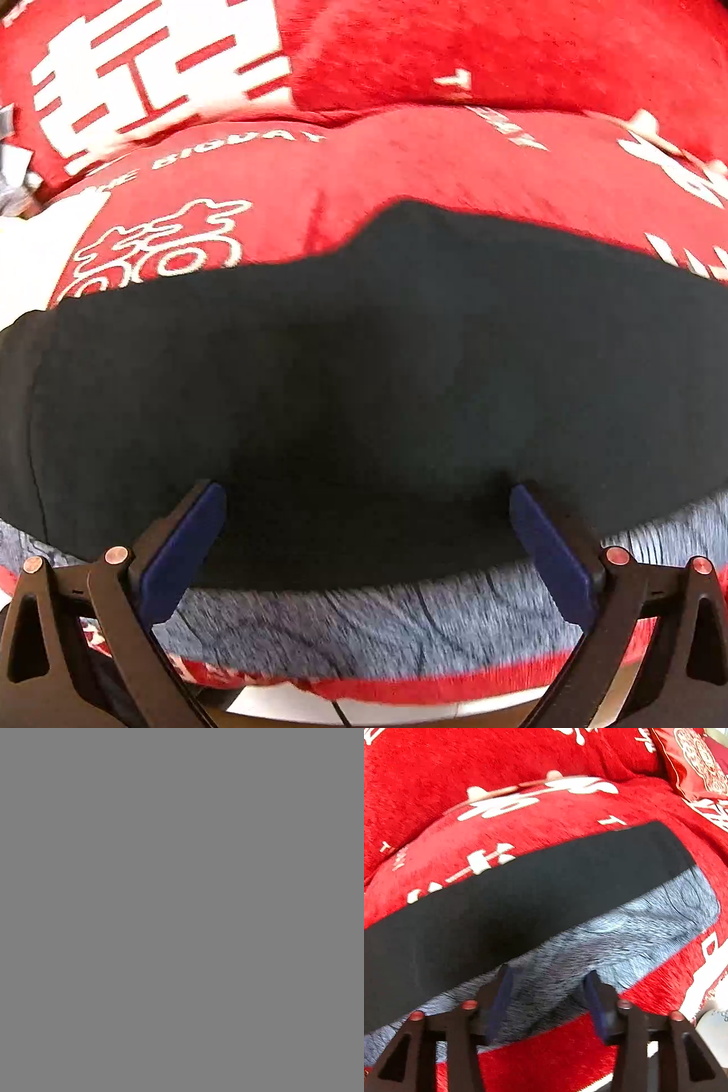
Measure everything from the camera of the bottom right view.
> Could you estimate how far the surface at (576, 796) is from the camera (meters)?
0.364 m.
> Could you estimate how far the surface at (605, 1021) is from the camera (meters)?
0.069 m.
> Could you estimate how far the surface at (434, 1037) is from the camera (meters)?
0.060 m.
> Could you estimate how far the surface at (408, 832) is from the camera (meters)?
0.343 m.
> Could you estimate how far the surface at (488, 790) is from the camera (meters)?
0.370 m.
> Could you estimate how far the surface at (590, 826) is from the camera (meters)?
0.280 m.
